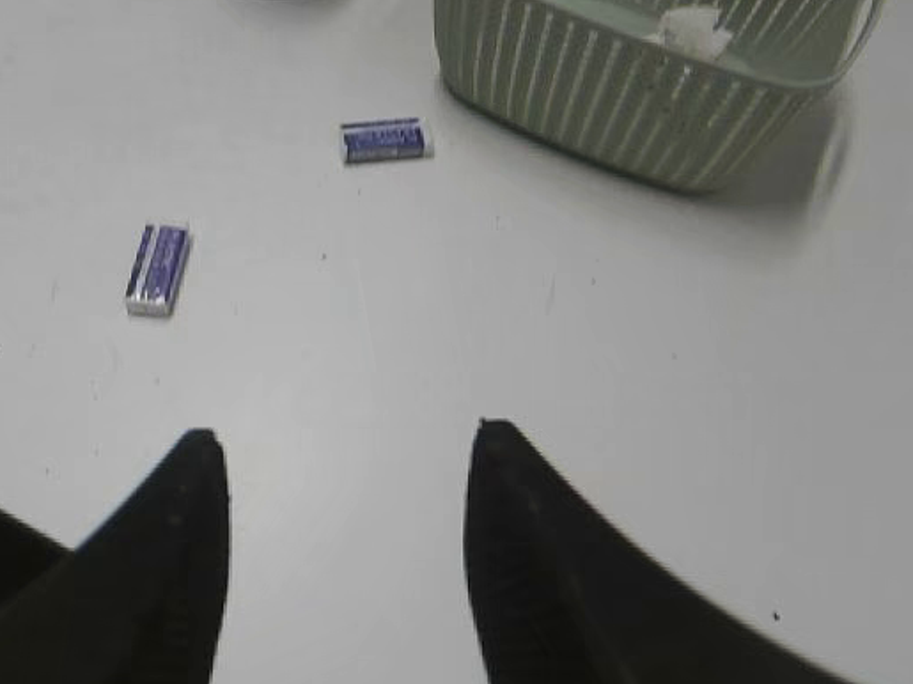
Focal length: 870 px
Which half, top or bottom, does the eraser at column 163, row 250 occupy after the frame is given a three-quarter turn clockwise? bottom
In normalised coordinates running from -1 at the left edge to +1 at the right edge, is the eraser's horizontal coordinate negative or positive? negative
